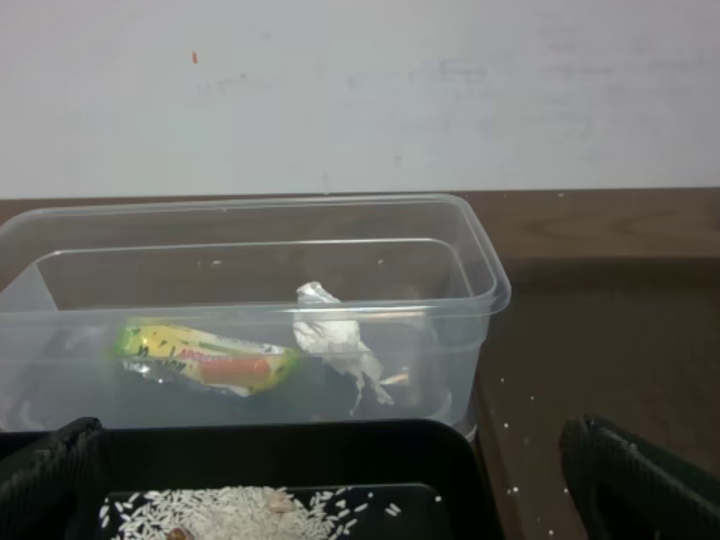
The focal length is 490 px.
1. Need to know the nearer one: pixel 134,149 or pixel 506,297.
pixel 506,297
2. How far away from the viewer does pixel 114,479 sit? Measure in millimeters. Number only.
264
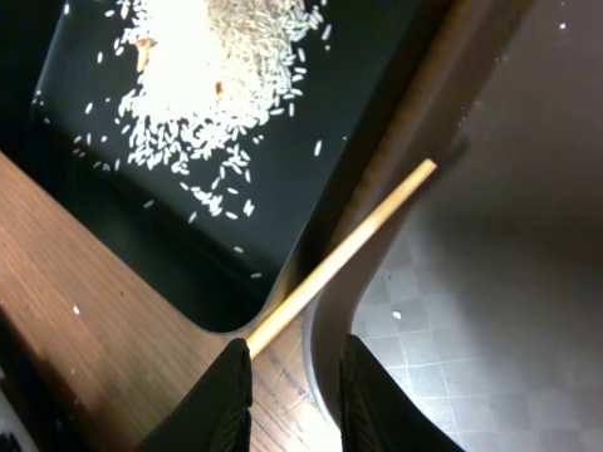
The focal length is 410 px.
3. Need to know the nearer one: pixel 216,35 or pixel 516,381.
pixel 516,381
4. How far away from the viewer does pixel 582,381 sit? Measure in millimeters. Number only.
134
